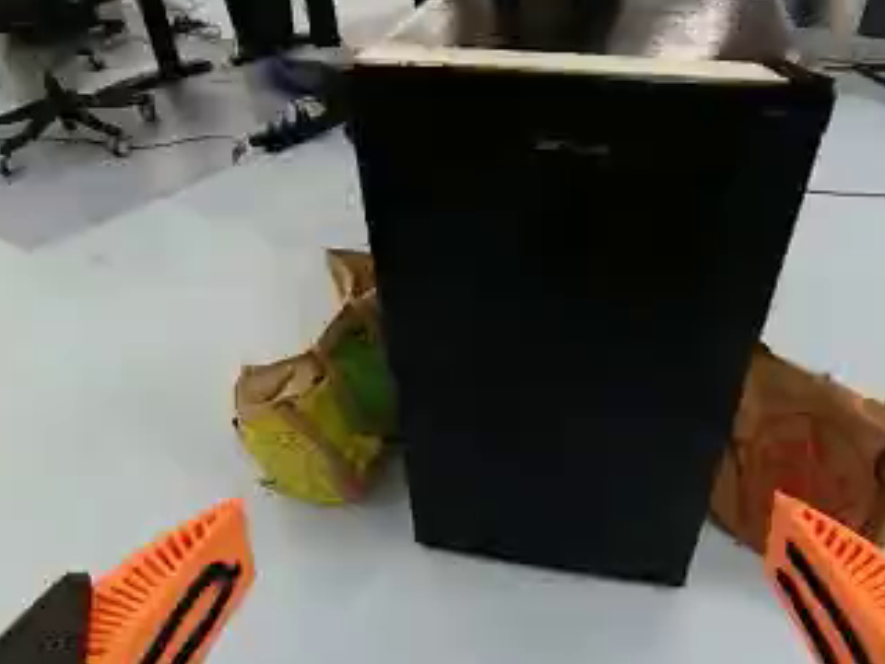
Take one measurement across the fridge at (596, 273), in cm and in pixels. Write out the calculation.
Actual size ≈ 44.8 cm
Edge pixels: (369, 240), (771, 300)
Size in the image = √((771 - 369)² + (300 - 240)²) = 406 px
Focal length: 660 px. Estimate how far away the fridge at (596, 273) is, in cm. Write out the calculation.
Distance from the camera = focal length · actual size / size in the image = 660 · 44.8 / 406 = 72.8 cm
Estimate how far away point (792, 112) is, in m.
0.582
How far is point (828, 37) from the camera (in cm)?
319.6
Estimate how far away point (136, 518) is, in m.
1.177
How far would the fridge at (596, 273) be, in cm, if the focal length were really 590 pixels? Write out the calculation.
Distance from the camera = focal length · actual size / size in the image = 590 · 44.8 / 406 = 65.1 cm
